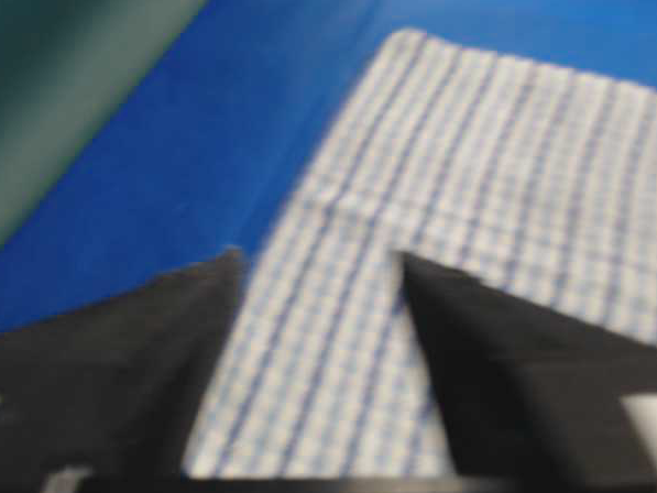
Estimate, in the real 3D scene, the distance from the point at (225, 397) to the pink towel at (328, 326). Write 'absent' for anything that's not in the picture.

absent

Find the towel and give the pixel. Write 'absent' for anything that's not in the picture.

(497, 167)

